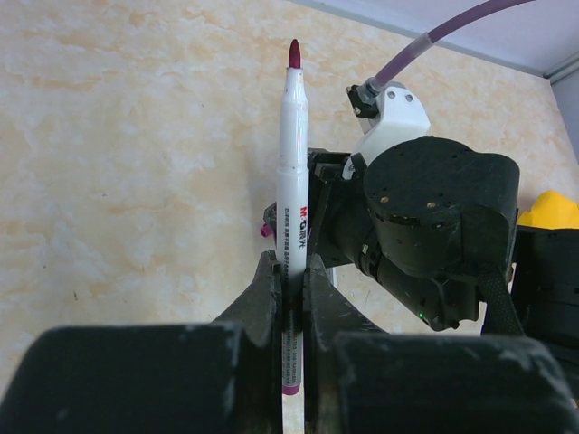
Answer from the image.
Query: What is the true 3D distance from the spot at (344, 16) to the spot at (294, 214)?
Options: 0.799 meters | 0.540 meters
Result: 0.540 meters
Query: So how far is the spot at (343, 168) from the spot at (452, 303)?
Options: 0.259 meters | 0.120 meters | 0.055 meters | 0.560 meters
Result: 0.120 meters
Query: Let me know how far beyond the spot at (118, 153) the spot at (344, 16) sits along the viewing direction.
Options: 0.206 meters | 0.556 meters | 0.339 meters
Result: 0.206 meters
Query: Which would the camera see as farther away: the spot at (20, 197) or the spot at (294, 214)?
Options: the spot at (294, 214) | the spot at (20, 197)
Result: the spot at (20, 197)
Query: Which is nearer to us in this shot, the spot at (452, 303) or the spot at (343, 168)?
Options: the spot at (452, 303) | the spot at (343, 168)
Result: the spot at (452, 303)
